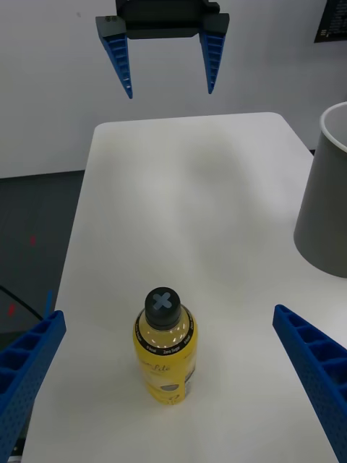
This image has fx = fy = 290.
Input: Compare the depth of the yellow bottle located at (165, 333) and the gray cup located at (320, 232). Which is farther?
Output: The gray cup.
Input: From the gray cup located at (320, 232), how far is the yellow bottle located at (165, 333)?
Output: Approximately 0.335 m.
